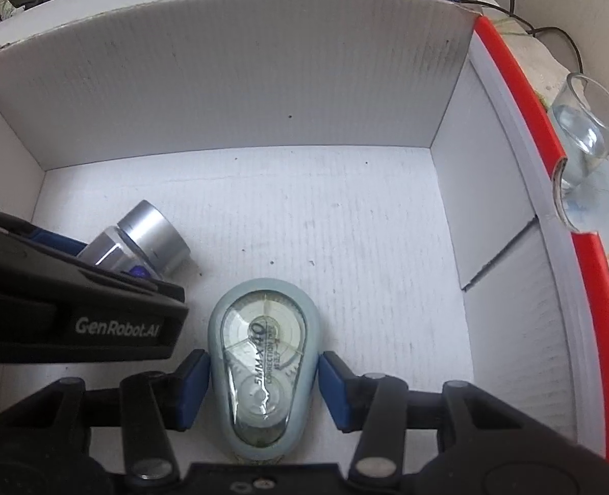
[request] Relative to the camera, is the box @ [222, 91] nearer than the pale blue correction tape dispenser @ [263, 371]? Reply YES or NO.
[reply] NO
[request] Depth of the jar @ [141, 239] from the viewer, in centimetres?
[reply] 17 centimetres
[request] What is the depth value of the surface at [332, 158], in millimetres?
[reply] 234 millimetres
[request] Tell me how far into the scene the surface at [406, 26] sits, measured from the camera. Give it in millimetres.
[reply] 160 millimetres
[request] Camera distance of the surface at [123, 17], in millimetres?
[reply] 143 millimetres
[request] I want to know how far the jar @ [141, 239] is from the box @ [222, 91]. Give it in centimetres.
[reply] 9 centimetres
